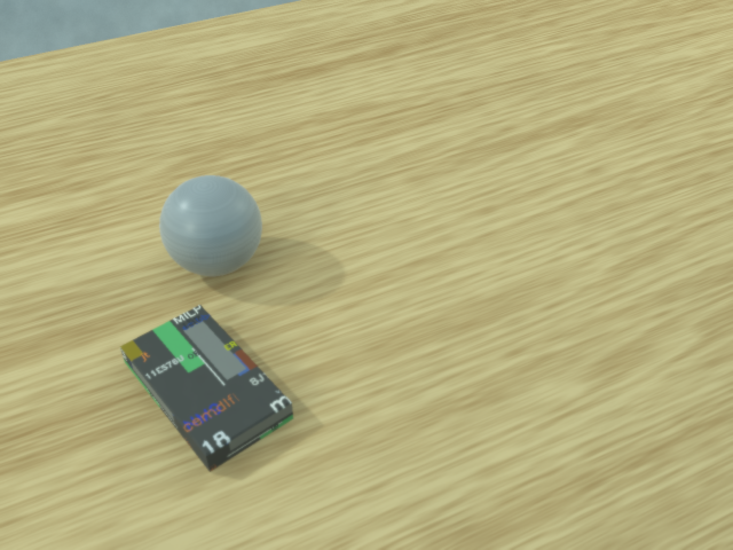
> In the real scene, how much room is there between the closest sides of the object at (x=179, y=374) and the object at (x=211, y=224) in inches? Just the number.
0.7
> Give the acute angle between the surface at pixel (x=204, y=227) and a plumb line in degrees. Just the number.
39
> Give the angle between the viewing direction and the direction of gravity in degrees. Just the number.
47
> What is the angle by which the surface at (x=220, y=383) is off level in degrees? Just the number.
0
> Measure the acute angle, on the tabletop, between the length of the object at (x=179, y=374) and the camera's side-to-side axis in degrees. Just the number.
51
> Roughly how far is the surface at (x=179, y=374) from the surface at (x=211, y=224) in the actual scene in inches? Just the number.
2.8
